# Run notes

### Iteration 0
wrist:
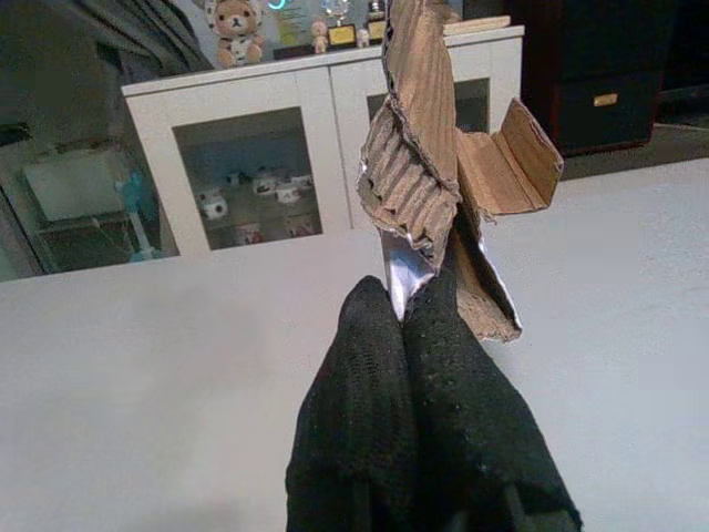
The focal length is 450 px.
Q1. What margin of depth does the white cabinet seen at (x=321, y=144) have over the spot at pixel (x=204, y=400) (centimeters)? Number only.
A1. 62.8

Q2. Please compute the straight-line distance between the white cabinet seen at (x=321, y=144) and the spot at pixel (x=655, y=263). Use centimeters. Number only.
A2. 68.3

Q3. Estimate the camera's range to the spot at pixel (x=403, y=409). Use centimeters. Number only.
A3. 6.2


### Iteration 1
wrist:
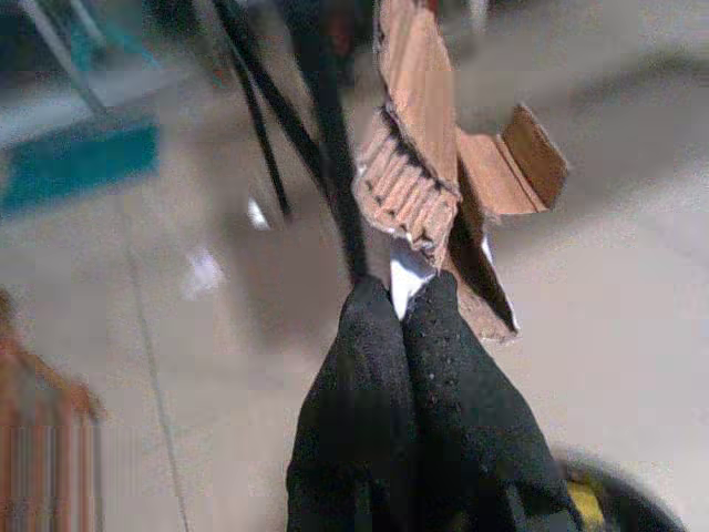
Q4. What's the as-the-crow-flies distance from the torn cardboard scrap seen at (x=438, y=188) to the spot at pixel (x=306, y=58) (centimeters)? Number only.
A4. 24.7

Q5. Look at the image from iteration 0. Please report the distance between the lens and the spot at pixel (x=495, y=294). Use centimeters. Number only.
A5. 13.3

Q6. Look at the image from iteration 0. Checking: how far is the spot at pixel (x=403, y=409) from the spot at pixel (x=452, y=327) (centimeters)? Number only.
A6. 1.8

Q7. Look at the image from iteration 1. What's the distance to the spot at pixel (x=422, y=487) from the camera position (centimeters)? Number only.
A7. 6.2

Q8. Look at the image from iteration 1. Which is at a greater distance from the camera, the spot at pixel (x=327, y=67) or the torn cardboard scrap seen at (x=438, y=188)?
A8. spot at pixel (x=327, y=67)

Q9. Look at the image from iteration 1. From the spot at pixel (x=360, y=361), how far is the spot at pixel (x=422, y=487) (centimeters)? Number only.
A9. 1.9

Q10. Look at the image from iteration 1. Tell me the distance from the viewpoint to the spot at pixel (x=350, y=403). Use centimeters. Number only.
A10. 6.1

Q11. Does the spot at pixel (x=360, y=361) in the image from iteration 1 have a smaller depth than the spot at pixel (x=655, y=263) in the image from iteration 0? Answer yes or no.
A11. Yes.

